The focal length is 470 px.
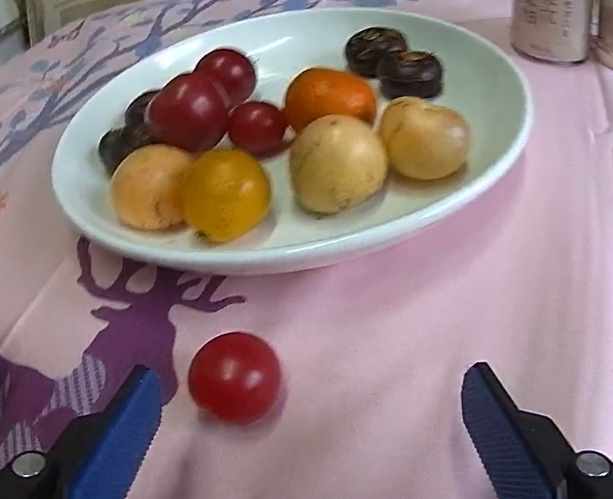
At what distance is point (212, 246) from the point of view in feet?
0.64

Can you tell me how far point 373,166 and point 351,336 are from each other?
6.8cm

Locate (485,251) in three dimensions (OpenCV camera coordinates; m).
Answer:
(0.074, 0.001, 0.183)

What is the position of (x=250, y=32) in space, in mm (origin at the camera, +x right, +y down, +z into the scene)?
(-43, -165, 327)

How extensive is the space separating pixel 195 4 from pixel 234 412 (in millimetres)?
505

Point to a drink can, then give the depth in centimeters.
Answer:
[552,0], 26.0 centimeters

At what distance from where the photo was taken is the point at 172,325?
0.593ft

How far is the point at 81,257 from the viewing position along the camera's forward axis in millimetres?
218

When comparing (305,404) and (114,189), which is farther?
(114,189)

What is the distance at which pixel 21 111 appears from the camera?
1.254ft

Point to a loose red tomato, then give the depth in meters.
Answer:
(234,378), 0.136 meters

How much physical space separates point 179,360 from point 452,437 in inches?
4.02

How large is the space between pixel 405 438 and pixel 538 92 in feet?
0.79

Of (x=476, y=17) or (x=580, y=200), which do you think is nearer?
(x=580, y=200)

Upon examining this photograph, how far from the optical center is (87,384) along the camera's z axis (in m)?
0.17

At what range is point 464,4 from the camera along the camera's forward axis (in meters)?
0.39

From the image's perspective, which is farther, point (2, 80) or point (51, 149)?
point (2, 80)

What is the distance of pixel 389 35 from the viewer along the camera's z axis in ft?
0.92

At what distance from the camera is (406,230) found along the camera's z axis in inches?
5.97
